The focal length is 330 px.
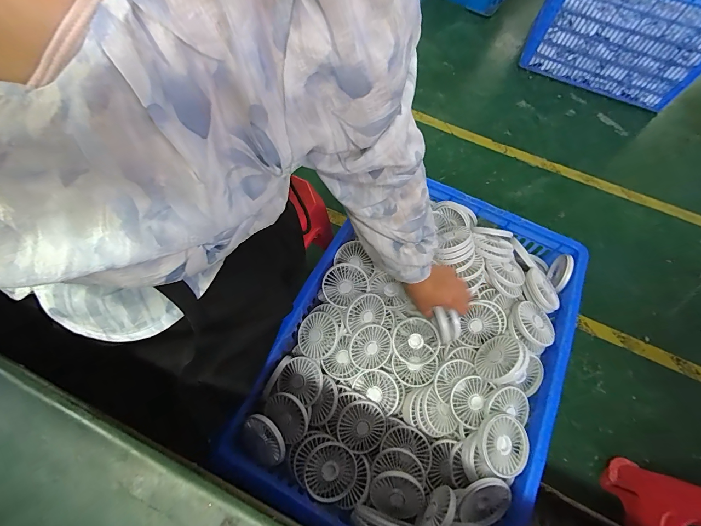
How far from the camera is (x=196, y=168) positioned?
6.85 inches

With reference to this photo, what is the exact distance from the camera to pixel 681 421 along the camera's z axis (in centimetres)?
88.7

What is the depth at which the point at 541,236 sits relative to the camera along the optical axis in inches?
27.26

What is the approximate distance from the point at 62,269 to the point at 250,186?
11.6 centimetres

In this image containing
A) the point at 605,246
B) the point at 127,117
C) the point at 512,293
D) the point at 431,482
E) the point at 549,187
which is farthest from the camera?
the point at 549,187

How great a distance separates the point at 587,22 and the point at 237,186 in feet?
5.577

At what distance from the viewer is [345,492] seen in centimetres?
52.7

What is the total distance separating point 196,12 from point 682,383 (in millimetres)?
1378

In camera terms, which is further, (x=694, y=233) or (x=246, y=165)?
(x=694, y=233)

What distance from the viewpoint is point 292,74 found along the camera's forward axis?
0.169 metres

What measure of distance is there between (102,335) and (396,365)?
1.592 feet

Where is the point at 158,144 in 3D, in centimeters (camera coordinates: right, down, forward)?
(-10.0, -6.2, 16.9)

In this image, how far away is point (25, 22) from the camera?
130 millimetres

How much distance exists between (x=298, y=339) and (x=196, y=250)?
0.416 m

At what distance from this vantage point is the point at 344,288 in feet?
2.013

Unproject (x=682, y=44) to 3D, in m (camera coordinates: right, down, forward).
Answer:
(1.226, -0.806, 1.205)

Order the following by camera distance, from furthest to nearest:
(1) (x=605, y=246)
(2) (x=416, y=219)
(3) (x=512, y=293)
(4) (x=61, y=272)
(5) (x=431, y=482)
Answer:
(1) (x=605, y=246)
(3) (x=512, y=293)
(5) (x=431, y=482)
(2) (x=416, y=219)
(4) (x=61, y=272)

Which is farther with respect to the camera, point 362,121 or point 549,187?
point 549,187

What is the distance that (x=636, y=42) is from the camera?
4.144 ft

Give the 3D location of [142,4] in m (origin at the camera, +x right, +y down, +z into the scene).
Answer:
(-0.082, -0.102, 0.128)

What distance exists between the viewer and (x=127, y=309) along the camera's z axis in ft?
0.969

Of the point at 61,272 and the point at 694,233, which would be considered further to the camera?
the point at 694,233

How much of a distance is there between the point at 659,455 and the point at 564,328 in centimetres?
59.4
